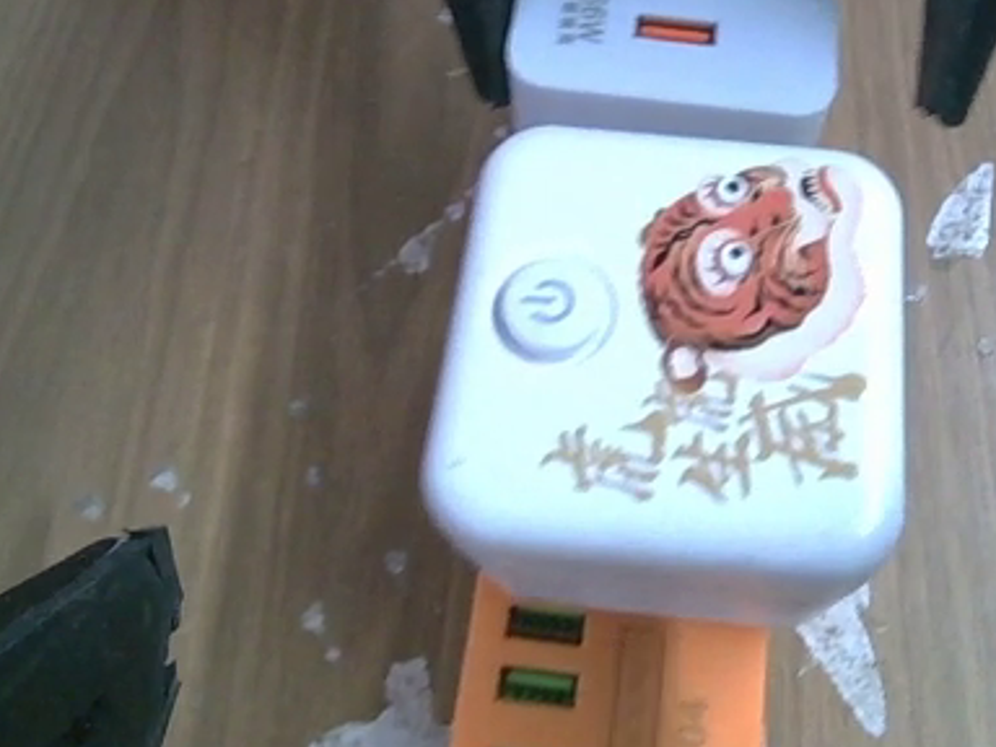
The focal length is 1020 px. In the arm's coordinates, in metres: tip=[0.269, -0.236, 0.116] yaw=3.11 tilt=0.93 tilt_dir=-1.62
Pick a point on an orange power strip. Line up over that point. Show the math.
Orange power strip: pixel (603, 727)
Spot straight below the gripper: (630, 668)
Error right in the picture ≈ -0.004 m
Error up in the picture ≈ -0.009 m
Picture right, in the arm's axes = (cos(yaw), sin(yaw)) = (cos(3.11), sin(3.11)) = (-1.000, 0.032)
Picture up, in the arm's axes = (-sin(yaw), cos(yaw)) = (-0.032, -1.000)
Move = error right × picture right + error up × picture up = -0.004 × (-1.000, 0.032) + (-0.009) × (-0.032, -1.000) = (0.004, 0.009) m
New position = tip + move = (0.269, -0.236) + (0.004, 0.009) = (0.273, -0.227) m
Length of the move = √(0.004² + 0.009²) = 0.010 m
Lined up already (within 0.02 m)? 0.010 < 0.02, so yes
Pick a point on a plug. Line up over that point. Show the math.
Plug: pixel (631, 42)
Spot straight below the gripper: (630, 668)
Error right in the picture ≈ 0.000 m
Error up in the picture ≈ 0.082 m
Picture right, in the arm's axes = (cos(yaw), sin(yaw)) = (cos(3.11), sin(3.11)) = (-1.000, 0.032)
Picture up, in the arm's axes = (-sin(yaw), cos(yaw)) = (-0.032, -1.000)
Move = error right × picture right + error up × picture up = 0.000 × (-1.000, 0.032) + 0.082 × (-0.032, -1.000) = (-0.003, -0.082) m
New position = tip + move = (0.269, -0.236) + (-0.003, -0.082) = (0.266, -0.318) m
Length of the move = √((-0.003)² + (-0.082)²) = 0.082 m
Lined up already (within 0.02 m)? 0.082 ≥ 0.02, so no
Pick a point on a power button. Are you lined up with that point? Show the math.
Power button: pixel (551, 302)
Spot straight below the gripper: (630, 668)
Error right in the picture ≈ -0.010 m
Error up in the picture ≈ 0.036 m
Picture right, in the arm's axes = (cos(yaw), sin(yaw)) = (cos(3.11), sin(3.11)) = (-1.000, 0.032)
Picture up, in the arm's axes = (-sin(yaw), cos(yaw)) = (-0.032, -1.000)
Move = error right × picture right + error up × picture up = -0.010 × (-1.000, 0.032) + 0.036 × (-0.032, -1.000) = (0.009, -0.036) m
New position = tip + move = (0.269, -0.236) + (0.009, -0.036) = (0.278, -0.272) m
Length of the move = √(0.009² + (-0.036)²) = 0.037 m
Lined up (within 0.02 m)? 0.037 ≥ 0.02, so no
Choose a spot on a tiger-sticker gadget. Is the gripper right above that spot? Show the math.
Tiger-sticker gadget: pixel (753, 286)
Spot straight below the gripper: (630, 668)
Error right in the picture ≈ 0.015 m
Error up in the picture ≈ 0.038 m
Picture right, in the arm's axes = (cos(yaw), sin(yaw)) = (cos(3.11), sin(3.11)) = (-1.000, 0.032)
Picture up, in the arm's axes = (-sin(yaw), cos(yaw)) = (-0.032, -1.000)
Move = error right × picture right + error up × picture up = 0.015 × (-1.000, 0.032) + 0.038 × (-0.032, -1.000) = (-0.016, -0.038) m
New position = tip + move = (0.269, -0.236) + (-0.016, -0.038) = (0.253, -0.274) m
Length of the move = √((-0.016)² + (-0.038)²) = 0.041 m
Lined up (within 0.02 m)? 0.041 ≥ 0.02, so no
